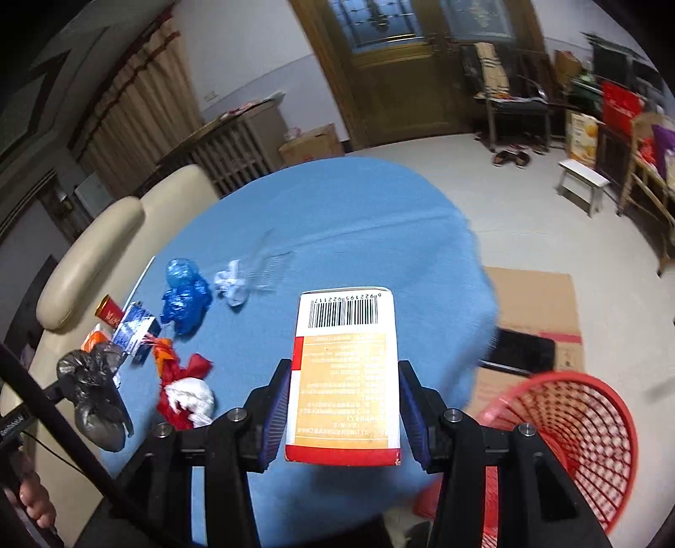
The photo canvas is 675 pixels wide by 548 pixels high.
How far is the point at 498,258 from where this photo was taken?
98.3 cm

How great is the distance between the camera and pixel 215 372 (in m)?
0.283

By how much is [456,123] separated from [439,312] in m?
2.590

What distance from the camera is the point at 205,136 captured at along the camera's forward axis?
5.328 ft

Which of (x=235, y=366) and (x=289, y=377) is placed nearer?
(x=289, y=377)

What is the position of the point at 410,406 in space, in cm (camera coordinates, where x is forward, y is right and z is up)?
(8.5, 2.5, -3.9)

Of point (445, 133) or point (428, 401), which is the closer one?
point (428, 401)

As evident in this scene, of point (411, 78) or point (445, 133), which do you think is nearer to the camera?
point (411, 78)

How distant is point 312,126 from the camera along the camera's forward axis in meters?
2.134

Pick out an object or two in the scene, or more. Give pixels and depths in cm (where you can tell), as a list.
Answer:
- cream sofa (93, 262)
- blue bag (186, 299): 32.4 cm

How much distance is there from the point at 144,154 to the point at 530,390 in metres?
3.933

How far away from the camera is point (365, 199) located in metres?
0.413

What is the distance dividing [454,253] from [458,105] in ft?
8.147

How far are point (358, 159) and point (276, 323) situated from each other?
45.9cm

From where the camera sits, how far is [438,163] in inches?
65.76

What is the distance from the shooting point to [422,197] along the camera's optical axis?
0.368m

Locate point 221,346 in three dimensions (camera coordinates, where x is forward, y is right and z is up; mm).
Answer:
(307, -156, -64)

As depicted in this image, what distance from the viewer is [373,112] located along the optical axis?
1.985 metres
